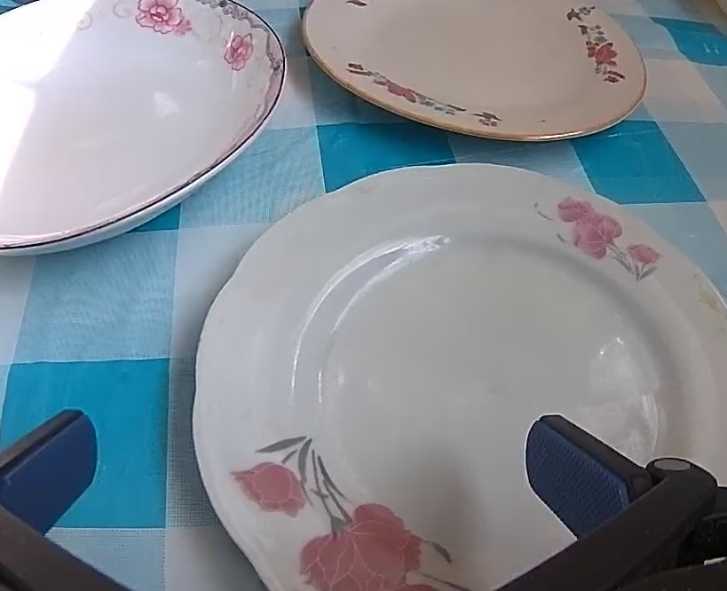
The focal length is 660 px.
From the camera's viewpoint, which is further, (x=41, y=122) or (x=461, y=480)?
(x=41, y=122)

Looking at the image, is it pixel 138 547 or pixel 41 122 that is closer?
pixel 138 547

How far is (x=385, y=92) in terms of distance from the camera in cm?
26.1

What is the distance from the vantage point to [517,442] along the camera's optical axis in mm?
177

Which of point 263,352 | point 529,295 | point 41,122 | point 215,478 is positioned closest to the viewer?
point 215,478

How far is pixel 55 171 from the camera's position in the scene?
0.24m

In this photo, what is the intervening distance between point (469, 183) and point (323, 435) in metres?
0.11

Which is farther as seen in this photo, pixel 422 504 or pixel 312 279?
pixel 312 279

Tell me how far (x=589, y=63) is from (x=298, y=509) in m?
0.25

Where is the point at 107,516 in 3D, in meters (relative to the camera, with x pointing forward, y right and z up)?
(0.164, -0.068, -0.062)

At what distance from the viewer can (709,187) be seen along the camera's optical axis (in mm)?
260

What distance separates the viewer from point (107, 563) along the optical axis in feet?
0.51

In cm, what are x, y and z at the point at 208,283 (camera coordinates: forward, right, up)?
(21.4, -5.1, 0.4)

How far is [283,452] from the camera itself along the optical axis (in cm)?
16.6

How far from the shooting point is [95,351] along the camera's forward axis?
195 mm

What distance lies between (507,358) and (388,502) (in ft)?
0.19

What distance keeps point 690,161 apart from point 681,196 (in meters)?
0.03

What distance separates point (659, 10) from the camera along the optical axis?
363 millimetres

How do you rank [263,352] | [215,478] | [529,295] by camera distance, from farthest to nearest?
[529,295], [263,352], [215,478]

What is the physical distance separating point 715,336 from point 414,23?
21.2cm

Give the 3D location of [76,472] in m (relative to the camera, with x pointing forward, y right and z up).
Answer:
(0.123, -0.058, -0.037)

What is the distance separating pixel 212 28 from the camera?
27.2cm

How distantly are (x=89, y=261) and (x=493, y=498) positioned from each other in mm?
154
